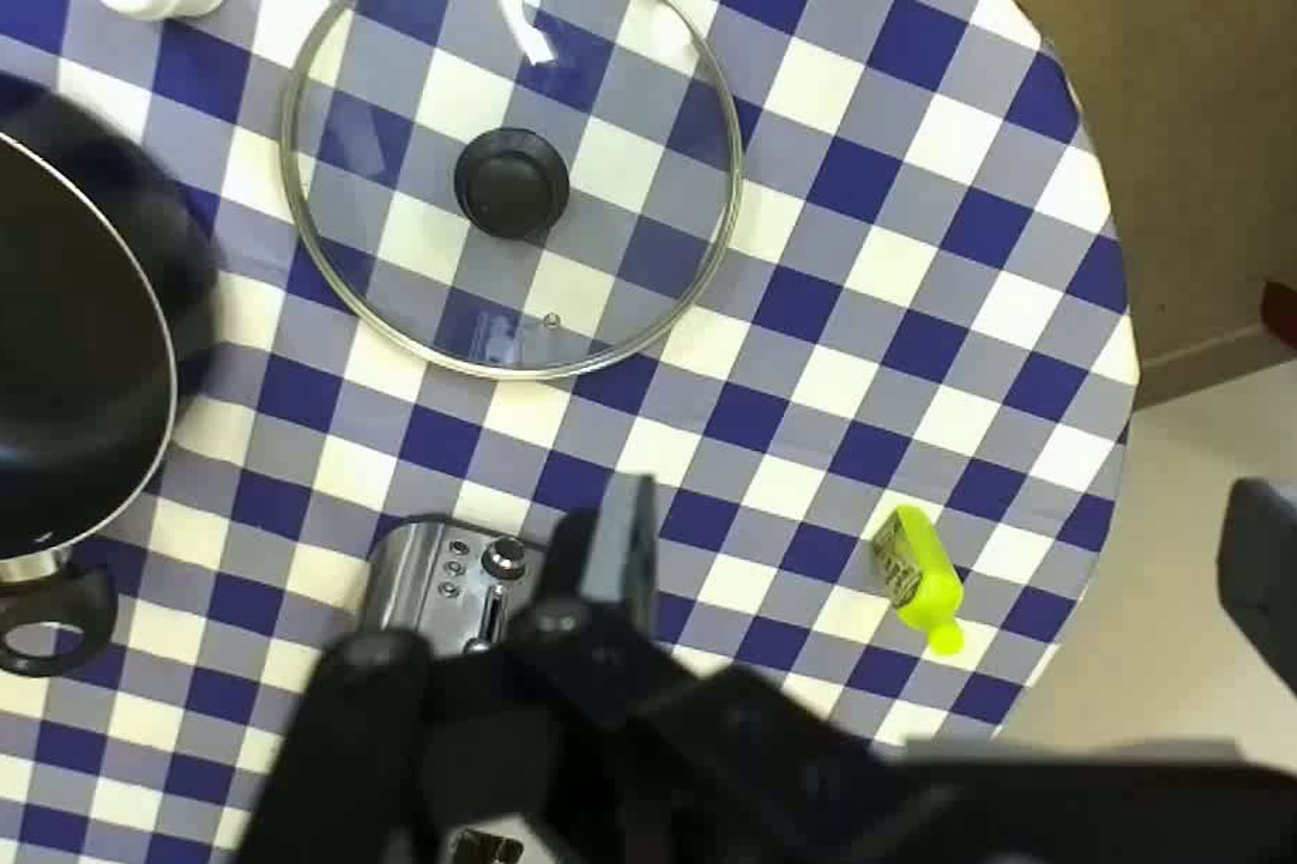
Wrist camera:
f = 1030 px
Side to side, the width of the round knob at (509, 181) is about fifty-eight millimetres.
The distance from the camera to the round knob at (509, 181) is five hundred twenty-seven millimetres.
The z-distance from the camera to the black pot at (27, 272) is five hundred seventy-four millimetres.
